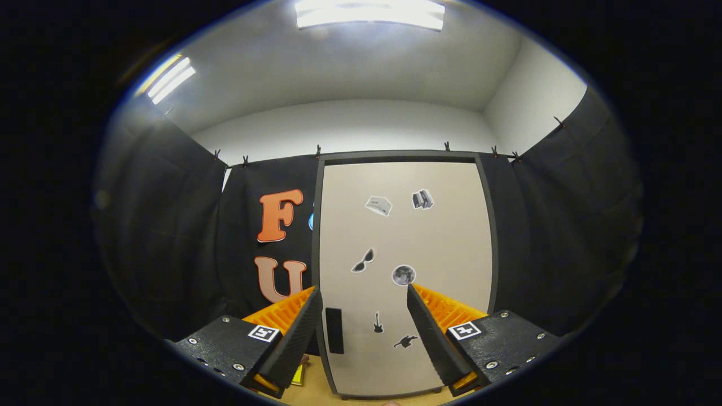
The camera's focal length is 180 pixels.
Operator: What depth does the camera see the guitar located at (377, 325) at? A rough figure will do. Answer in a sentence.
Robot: The camera is separated from the guitar located at (377, 325) by 0.26 meters.
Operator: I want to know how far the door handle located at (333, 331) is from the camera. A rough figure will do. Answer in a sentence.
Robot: From where the picture was taken, the door handle located at (333, 331) is about 0.26 meters away.
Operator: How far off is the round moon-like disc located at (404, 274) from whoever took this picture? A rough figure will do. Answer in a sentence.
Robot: From where the picture was taken, the round moon-like disc located at (404, 274) is about 0.28 meters away.
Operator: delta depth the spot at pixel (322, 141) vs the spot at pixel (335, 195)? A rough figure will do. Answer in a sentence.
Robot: The additional distance from the camera to the spot at pixel (322, 141), beyond the spot at pixel (335, 195), is 1.08 meters.
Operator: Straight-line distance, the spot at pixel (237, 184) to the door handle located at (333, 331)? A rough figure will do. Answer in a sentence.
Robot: The distance separating the spot at pixel (237, 184) and the door handle located at (333, 331) is roughly 1.20 meters.
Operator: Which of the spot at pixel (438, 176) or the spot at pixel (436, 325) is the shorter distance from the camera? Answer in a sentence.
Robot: Looking at the spot at pixel (438, 176) and the spot at pixel (436, 325), the camera sits closer to the spot at pixel (436, 325).
